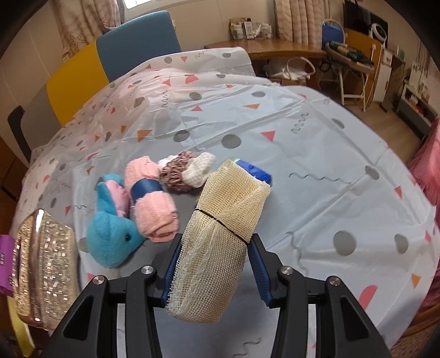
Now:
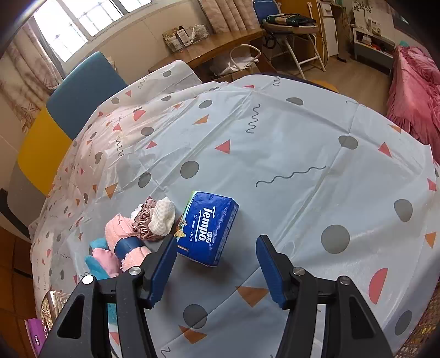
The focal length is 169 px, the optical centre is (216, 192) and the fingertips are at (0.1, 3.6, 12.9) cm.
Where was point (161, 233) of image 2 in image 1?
[194, 183]
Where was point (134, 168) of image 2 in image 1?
[173, 123]
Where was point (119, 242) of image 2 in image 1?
[140, 181]
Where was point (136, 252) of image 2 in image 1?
[158, 194]
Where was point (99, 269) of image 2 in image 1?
[109, 200]
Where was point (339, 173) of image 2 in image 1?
[359, 193]
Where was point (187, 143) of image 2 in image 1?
[234, 120]
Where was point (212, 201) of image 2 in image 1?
[253, 172]
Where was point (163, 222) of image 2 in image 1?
[201, 173]
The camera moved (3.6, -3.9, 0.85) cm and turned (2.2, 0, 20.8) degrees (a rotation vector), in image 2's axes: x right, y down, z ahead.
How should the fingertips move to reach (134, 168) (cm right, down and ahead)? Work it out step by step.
In image 1: (173, 123)
Lens distortion: too large to triangulate
Depth by eye ≈ 30.1 cm
Right of the camera ≈ -16.0 cm
Down from the camera ≈ -4.6 cm
From the fingertips = (right, down, depth) − fingertips = (-16.0, -4.6, 30.1) − (0.1, 3.6, 12.9) = (-16.1, -8.2, 17.2) cm
Would the fingertips close on that exact spot? no
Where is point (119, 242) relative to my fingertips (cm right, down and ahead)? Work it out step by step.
In image 1: (140, 181)
Lens distortion: too large to triangulate
Depth by eye ≈ 19.4 cm
Right of the camera ≈ -13.0 cm
Down from the camera ≈ 6.8 cm
From the fingertips = (right, down, depth) − fingertips = (-13.0, 6.8, 19.4) − (0.1, 3.6, 12.9) = (-13.1, 3.2, 6.5) cm
Would the fingertips close on that exact spot? no
